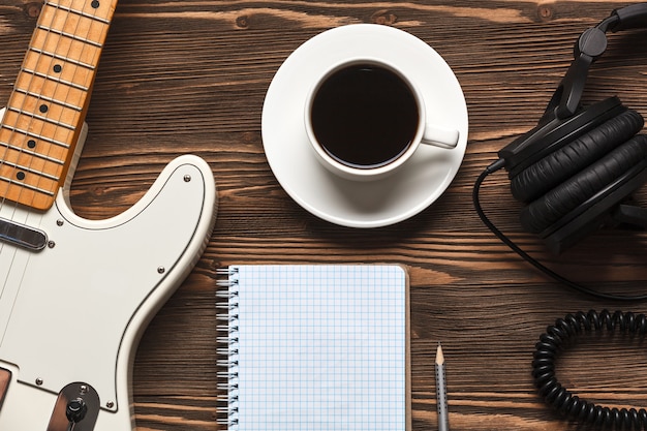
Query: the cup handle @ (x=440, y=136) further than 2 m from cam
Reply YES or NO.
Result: NO
